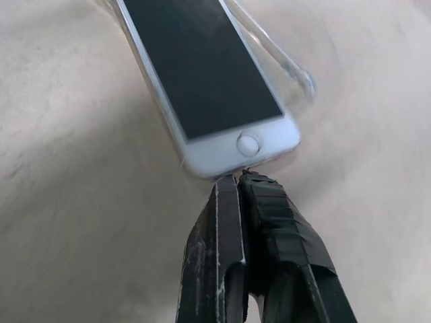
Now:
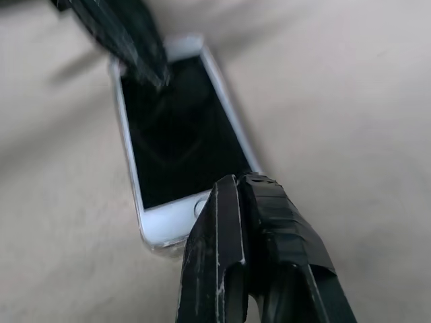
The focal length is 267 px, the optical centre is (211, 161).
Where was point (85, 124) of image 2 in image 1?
out of view
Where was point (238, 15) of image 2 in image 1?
out of view
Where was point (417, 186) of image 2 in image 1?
[319, 60]
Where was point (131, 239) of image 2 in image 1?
[79, 87]
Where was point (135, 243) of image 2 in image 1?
[83, 91]
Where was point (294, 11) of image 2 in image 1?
out of view
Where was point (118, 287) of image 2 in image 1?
[70, 128]
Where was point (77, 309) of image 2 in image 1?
[26, 148]
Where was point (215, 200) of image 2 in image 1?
on the gripper
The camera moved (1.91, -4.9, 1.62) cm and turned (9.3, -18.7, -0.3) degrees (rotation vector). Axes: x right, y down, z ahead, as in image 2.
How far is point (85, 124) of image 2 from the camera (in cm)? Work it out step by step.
Match in image 1: out of view, so can't triangulate
Depth ~ 15.0 cm
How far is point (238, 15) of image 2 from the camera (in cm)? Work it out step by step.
Match in image 1: out of view, so can't triangulate
Depth ~ 18.2 cm
